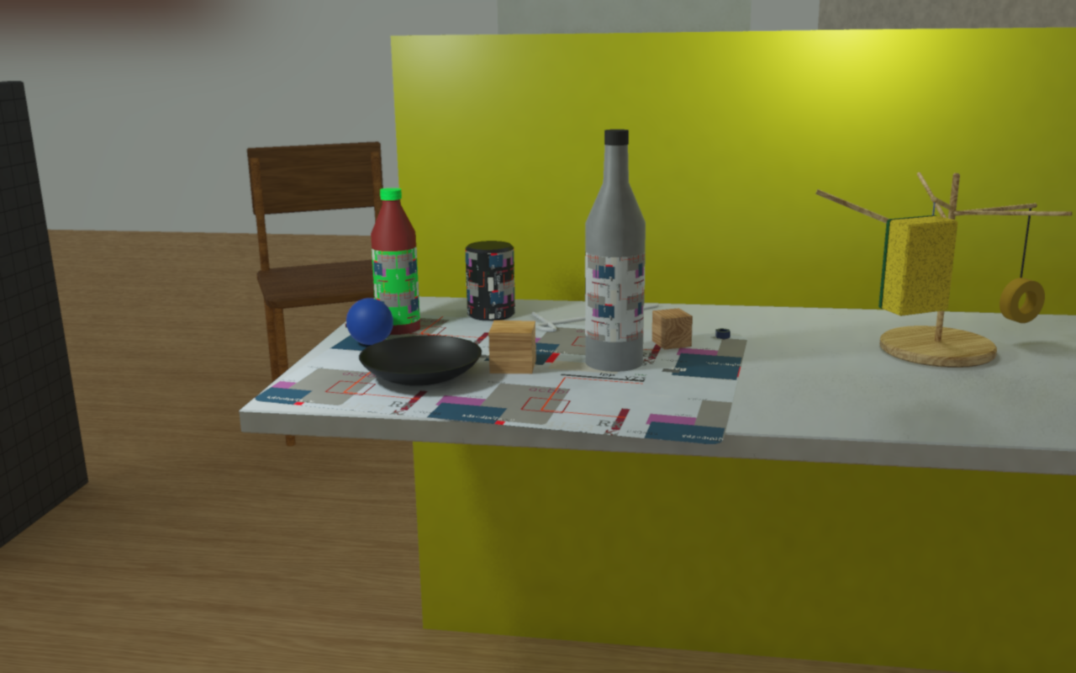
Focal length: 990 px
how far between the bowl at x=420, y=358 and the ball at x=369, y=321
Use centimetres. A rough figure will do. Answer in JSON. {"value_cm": 10}
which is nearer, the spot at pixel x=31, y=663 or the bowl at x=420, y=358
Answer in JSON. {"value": "bowl at x=420, y=358"}
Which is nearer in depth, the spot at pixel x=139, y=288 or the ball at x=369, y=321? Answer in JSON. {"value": "ball at x=369, y=321"}
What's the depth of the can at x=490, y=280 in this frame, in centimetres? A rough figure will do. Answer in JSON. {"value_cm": 147}
